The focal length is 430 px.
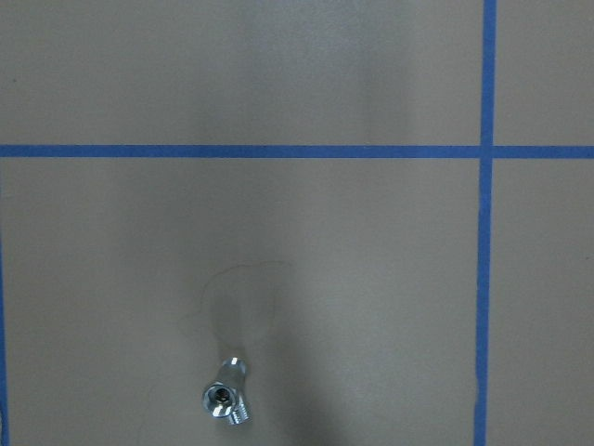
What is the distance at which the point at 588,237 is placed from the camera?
1.121ft

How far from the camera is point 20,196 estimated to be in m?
0.355

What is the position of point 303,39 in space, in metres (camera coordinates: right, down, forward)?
(0.005, -0.145, 0.340)

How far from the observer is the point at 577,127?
33.7cm

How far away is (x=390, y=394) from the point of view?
0.354 meters

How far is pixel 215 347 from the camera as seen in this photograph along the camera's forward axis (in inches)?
14.02

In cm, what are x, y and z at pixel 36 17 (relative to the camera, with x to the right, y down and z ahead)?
(-21.2, -16.6, 34.6)

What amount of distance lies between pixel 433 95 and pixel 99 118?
0.270 m

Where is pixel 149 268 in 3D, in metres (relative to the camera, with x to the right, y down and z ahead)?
(-0.122, 0.039, 0.354)

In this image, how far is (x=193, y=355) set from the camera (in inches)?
14.06

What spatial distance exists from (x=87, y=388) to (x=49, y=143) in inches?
8.18

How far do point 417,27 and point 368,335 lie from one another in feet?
0.820

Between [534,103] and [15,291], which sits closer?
[534,103]

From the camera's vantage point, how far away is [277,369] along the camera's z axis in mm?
356

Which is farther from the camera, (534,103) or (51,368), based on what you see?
(51,368)

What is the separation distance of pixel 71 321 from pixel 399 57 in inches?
13.63

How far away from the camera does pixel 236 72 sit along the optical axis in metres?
0.344

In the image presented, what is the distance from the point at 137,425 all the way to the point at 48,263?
0.156m

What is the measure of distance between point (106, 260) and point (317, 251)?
0.576 feet

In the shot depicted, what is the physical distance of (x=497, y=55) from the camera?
0.336m
